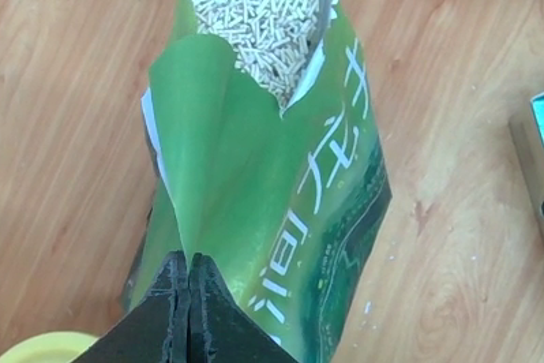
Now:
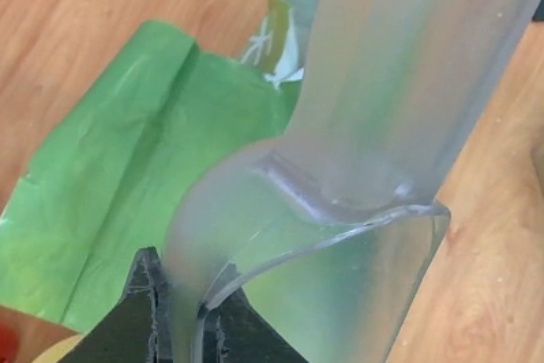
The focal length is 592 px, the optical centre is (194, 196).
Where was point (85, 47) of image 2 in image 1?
[44, 32]
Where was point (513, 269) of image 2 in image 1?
[487, 246]
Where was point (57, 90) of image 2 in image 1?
[19, 80]
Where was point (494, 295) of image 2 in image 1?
[467, 274]
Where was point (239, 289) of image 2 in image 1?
moved
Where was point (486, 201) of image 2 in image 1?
[459, 175]
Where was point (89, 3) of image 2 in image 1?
out of view
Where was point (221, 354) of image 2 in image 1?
on the gripper
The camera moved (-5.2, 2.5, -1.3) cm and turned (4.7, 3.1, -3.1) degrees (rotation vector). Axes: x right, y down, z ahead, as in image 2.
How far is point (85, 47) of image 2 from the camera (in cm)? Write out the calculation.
Same point in image 1: (44, 32)
Lens distortion: small
Without the rotation = (44, 32) rotated by (-4.7, -3.1, 3.1) degrees = (21, 73)
Shift in x = 21 - 85 = -64 px
Pixels from centre = 21 - 194 = -173 px
Depth = (focal length * move right - pixels from centre * move ahead) / shift = (592 * (-5.2) - (-173) * (-1.3)) / (-64) = (-3078.4 - 224.9) / (-64) = -3303.3 / (-64) = 51.6 cm
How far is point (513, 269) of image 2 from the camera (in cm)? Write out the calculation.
Same point in image 1: (487, 246)
Lens distortion: small
Without the rotation = (487, 246) rotated by (-4.7, -3.1, 3.1) degrees = (447, 308)
Shift in x = 447 - 513 = -66 px
Pixels from centre = 447 - 194 = 253 px
Depth = (focal length * move right - pixels from centre * move ahead) / shift = (592 * (-5.2) - 253 * (-1.3)) / (-66) = (-3078.4 - (-328.9)) / (-66) = -2749.5 / (-66) = 41.7 cm
